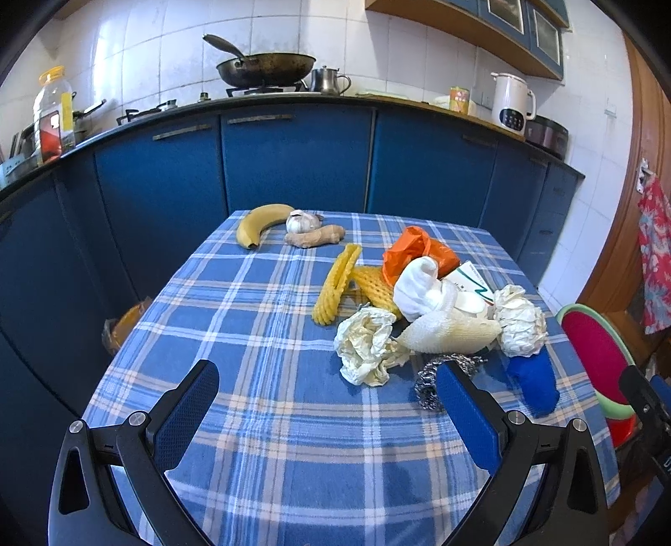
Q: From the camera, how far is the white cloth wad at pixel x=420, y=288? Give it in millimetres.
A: 204mm
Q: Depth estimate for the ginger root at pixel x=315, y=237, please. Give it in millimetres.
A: 375mm
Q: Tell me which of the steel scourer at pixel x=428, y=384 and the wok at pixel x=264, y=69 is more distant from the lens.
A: the wok
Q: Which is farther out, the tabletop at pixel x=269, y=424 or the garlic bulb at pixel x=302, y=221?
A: the garlic bulb
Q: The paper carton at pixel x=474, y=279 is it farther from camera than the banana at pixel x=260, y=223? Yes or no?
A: no
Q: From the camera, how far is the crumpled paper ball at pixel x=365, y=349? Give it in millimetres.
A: 188mm
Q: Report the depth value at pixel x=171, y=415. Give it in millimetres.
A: 65mm
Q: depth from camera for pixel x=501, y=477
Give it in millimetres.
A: 41mm
